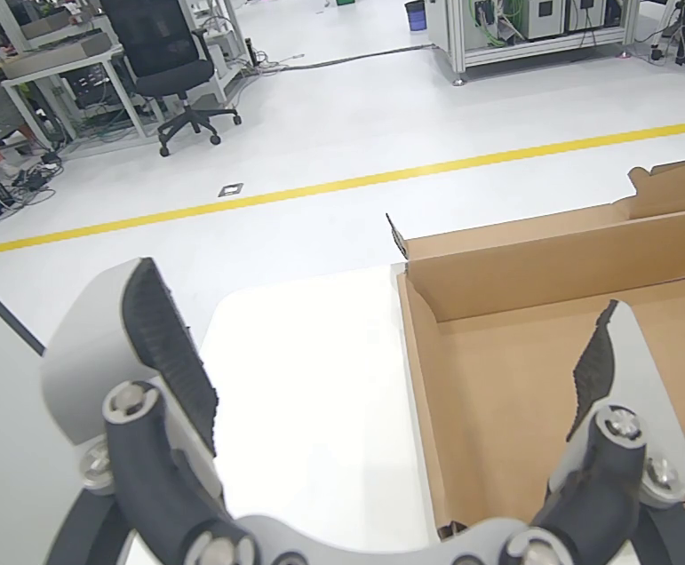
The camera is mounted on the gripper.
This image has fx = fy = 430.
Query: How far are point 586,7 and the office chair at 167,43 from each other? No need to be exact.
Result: About 287 cm, straight-line.
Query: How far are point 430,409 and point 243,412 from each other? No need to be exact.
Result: About 19 cm, straight-line.
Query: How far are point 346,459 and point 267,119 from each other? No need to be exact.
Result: About 314 cm, straight-line.
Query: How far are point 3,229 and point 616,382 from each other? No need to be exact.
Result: About 349 cm, straight-line.
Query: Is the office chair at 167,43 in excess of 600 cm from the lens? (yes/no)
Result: no
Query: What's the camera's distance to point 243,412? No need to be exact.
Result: Roughly 38 cm.
